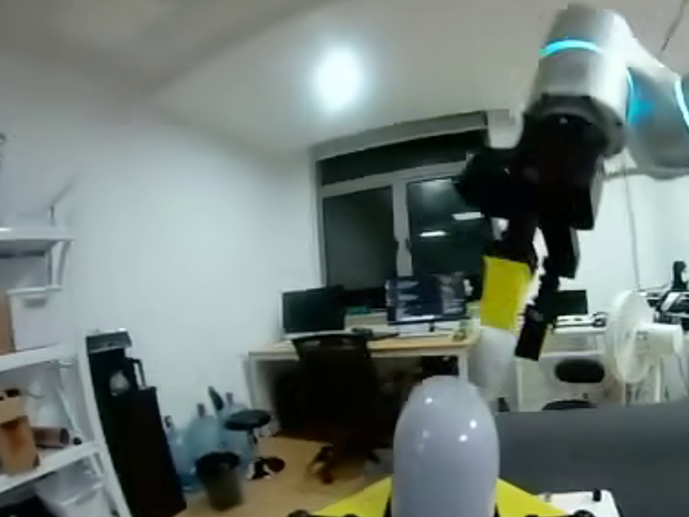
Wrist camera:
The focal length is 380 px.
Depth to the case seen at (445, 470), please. 7.0 cm
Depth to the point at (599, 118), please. 24.2 cm
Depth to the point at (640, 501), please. 26.0 cm
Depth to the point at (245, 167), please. 315.5 cm
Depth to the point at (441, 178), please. 321.5 cm
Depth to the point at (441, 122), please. 315.3 cm
